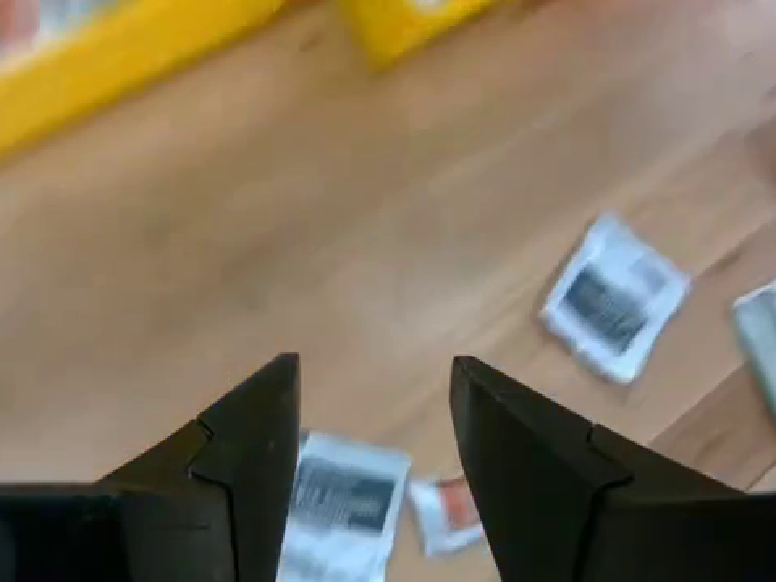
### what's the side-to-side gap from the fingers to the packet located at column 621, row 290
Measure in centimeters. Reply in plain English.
The lateral shift required before the jaws line up with the packet located at column 621, row 290 is 11.3 cm right.

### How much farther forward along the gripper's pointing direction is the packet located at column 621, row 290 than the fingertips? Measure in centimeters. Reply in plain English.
The approach depth from the fingertips to the packet located at column 621, row 290 is about 11.0 cm.

